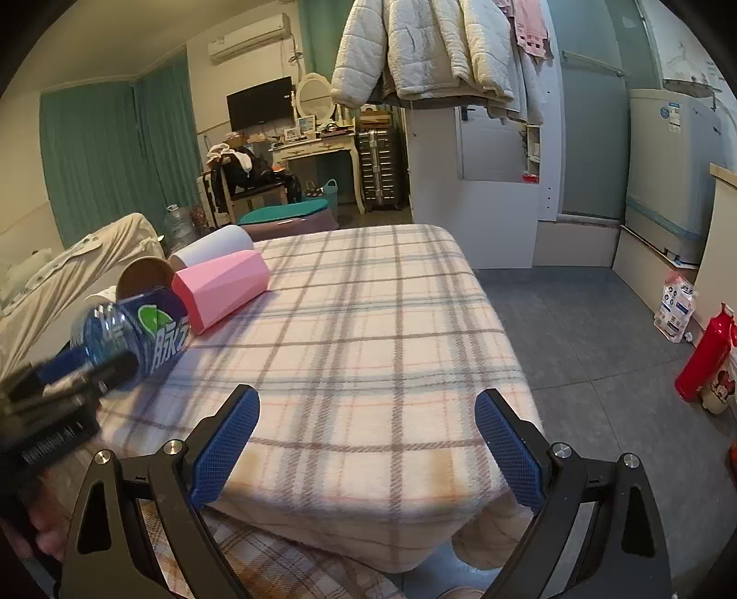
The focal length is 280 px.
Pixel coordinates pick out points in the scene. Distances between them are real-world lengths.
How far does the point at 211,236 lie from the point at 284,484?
0.30 metres

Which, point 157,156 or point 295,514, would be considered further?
point 157,156

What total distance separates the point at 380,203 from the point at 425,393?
7.658ft

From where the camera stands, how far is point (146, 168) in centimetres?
253.0

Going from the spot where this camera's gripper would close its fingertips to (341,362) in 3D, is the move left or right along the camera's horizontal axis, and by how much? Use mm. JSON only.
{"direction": "left", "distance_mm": 21}

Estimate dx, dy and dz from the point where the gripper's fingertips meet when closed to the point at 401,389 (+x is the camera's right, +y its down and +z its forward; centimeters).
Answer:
(2.0, 1.4, 4.5)

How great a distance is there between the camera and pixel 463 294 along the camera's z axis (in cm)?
25.3

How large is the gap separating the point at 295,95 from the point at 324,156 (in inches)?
29.63

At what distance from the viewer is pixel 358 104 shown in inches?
30.99

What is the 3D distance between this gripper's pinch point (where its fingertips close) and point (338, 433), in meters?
0.04

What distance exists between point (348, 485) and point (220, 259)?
240 mm

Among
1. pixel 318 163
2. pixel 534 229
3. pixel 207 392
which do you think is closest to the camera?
pixel 207 392

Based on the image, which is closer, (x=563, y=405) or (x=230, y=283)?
(x=230, y=283)

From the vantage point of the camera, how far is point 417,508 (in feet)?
0.37

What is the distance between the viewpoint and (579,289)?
1100mm

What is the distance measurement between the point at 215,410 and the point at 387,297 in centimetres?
17.7

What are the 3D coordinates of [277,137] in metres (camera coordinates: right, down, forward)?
(-0.888, -1.676, 2.307)

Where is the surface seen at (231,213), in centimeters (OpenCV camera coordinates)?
(-95.9, -66.7, 173.9)

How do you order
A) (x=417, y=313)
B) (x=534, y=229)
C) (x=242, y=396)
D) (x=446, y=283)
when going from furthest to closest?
(x=534, y=229)
(x=446, y=283)
(x=417, y=313)
(x=242, y=396)

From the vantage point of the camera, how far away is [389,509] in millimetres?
114

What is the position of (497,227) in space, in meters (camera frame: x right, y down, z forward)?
(0.594, -0.377, 1.178)

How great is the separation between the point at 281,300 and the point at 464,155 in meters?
1.21

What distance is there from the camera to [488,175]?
3.665 feet

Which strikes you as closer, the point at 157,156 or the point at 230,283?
the point at 230,283

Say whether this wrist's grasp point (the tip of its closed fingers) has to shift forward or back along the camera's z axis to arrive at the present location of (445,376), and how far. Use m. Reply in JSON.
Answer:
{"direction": "forward", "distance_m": 0.048}

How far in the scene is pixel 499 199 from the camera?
3.619 ft

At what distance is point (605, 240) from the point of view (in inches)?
44.64
